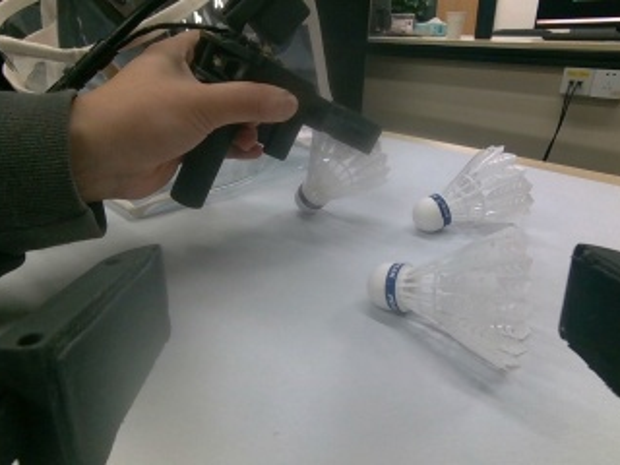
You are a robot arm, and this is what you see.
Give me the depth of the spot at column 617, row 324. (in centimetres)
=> 7.8 centimeters
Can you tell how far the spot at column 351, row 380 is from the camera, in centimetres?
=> 18.5 centimeters
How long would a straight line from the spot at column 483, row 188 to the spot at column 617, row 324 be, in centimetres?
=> 23.2 centimeters
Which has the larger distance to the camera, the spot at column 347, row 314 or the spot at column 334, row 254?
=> The spot at column 334, row 254
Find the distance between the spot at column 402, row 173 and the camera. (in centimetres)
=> 42.8 centimeters
